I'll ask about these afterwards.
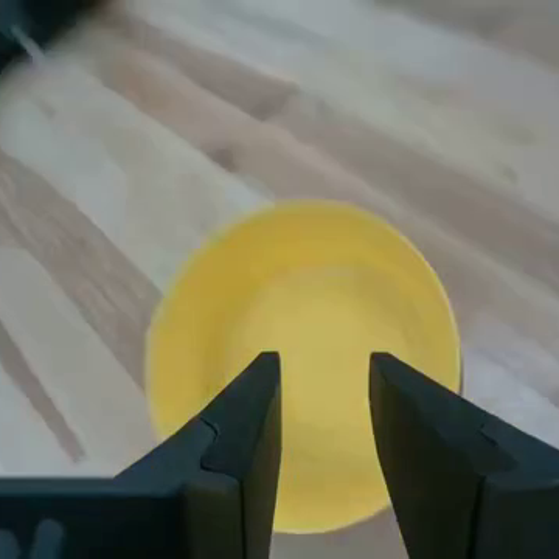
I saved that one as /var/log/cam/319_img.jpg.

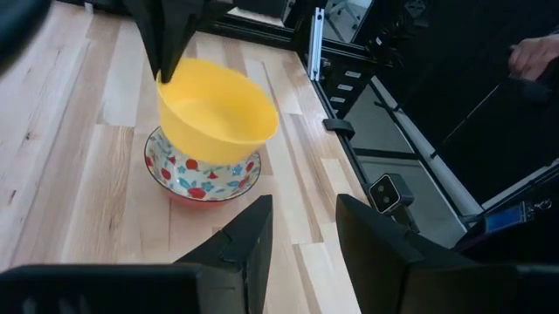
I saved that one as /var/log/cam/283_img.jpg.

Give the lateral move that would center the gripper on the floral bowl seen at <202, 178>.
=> 8.2 cm to the left
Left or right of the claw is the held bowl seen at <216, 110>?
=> Left
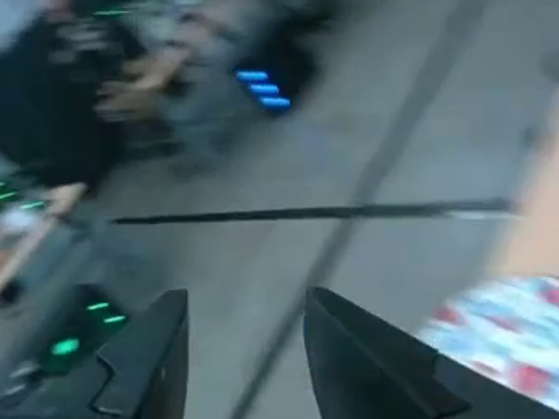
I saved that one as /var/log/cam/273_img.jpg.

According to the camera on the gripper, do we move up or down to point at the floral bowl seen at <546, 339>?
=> Down
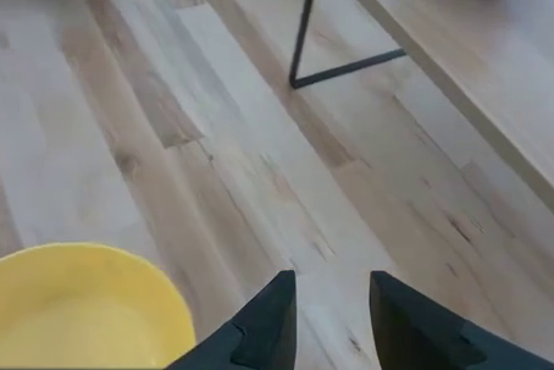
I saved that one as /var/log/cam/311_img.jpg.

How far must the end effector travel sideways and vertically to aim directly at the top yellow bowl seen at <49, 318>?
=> 14.4 cm to the left / 7.1 cm down
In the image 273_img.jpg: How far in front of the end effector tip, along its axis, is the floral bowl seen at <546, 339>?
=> 14.4 cm
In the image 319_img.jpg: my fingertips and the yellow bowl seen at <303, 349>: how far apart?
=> 12.2 cm
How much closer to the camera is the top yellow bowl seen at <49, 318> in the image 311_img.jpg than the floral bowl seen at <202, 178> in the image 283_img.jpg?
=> 4.4 cm
